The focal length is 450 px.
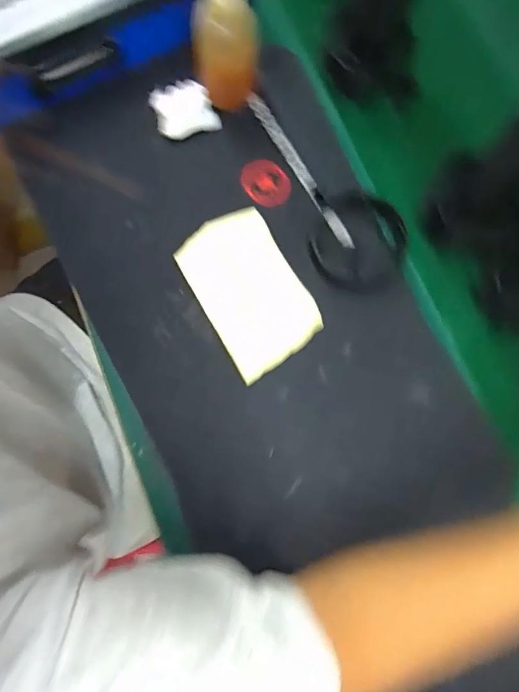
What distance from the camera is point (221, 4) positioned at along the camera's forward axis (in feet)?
1.419

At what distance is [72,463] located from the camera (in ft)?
1.333

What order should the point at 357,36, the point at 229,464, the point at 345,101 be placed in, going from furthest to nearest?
the point at 345,101
the point at 357,36
the point at 229,464

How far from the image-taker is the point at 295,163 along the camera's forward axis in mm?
518

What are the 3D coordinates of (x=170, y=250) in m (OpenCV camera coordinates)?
(-0.097, -0.105, 0.488)

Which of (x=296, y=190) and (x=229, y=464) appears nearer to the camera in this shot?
(x=229, y=464)

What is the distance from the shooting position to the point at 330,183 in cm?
51.0

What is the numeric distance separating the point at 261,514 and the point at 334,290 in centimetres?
23.5

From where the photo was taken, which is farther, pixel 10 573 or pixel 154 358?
pixel 154 358

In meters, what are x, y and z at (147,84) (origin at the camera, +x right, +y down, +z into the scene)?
(-0.129, -0.302, 0.515)

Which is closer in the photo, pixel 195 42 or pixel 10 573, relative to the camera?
pixel 10 573

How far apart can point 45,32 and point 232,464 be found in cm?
50.8

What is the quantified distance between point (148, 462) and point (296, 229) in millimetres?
285

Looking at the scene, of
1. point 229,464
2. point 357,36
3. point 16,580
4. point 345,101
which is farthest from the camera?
point 345,101

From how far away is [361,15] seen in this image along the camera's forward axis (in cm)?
52.1

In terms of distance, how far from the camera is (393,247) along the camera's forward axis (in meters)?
0.475

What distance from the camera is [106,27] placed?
0.488 metres

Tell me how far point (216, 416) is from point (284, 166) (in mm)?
297

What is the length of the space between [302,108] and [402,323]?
0.292 m

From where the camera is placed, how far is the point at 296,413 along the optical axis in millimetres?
443

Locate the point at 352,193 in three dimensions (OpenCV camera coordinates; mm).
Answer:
(103, -171, 499)

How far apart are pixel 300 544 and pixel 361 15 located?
0.584 metres

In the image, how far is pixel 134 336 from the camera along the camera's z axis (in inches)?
18.39
